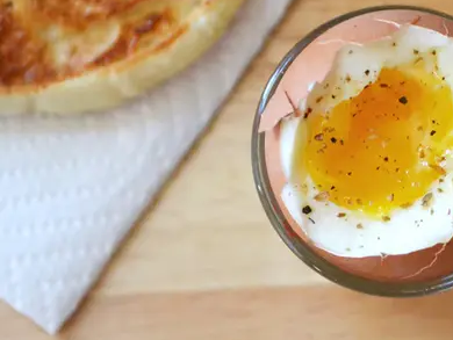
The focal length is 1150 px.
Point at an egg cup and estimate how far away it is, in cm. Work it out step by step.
Pixel: (424, 261)
Opposite edges: (331, 20), (452, 287)
Span in pixels = sqrt((452 - 331)^2 + (287 - 20)^2) = 293 px
Physical span ≈ 5.0 cm
Distance = focal length * physical span / span in pixels = 1150 * 5.0 / 293 = 19.6 cm
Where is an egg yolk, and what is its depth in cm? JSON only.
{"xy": [390, 142], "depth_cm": 20.0}
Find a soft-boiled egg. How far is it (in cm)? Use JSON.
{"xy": [401, 145], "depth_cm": 20.0}
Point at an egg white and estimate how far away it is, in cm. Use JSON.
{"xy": [450, 189], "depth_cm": 19.4}
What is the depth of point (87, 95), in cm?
20.7
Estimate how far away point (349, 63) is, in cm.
19.8
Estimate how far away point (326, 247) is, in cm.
19.2
